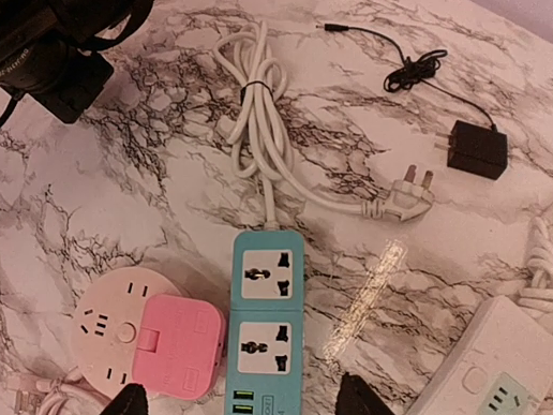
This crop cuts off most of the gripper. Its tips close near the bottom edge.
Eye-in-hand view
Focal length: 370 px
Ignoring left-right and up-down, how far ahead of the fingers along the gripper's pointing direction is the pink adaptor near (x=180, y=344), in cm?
10.2 cm ahead.

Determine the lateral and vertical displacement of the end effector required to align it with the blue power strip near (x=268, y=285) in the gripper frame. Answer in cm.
Go 2.2 cm to the right and 6.1 cm down.

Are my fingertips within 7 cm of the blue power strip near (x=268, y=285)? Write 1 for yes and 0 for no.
0

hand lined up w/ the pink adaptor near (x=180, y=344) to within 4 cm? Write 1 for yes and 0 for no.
0

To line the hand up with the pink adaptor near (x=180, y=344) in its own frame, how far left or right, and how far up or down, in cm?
In the tool frame, pointing the fingers straight at the pink adaptor near (x=180, y=344) calls for a shift of 3.5 cm to the left and 8.4 cm down.

